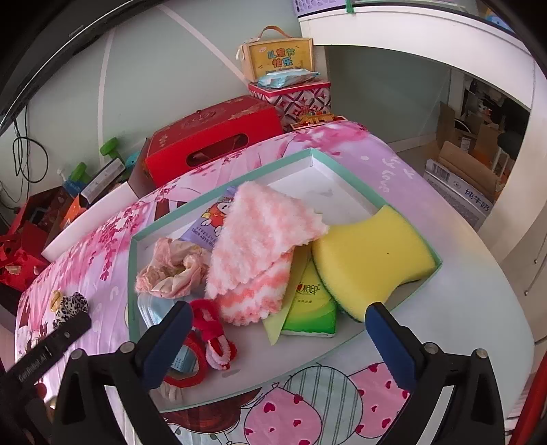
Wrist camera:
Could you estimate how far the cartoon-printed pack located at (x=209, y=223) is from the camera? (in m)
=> 0.233 meters.
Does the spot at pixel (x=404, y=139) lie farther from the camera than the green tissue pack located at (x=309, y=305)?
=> Yep.
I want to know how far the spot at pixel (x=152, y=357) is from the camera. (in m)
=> 0.062 meters.
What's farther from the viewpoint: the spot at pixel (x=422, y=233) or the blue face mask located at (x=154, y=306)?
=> The spot at pixel (x=422, y=233).
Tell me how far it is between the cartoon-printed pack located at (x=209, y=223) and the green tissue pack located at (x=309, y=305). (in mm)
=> 148 millimeters.
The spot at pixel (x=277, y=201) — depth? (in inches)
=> 6.3 inches.
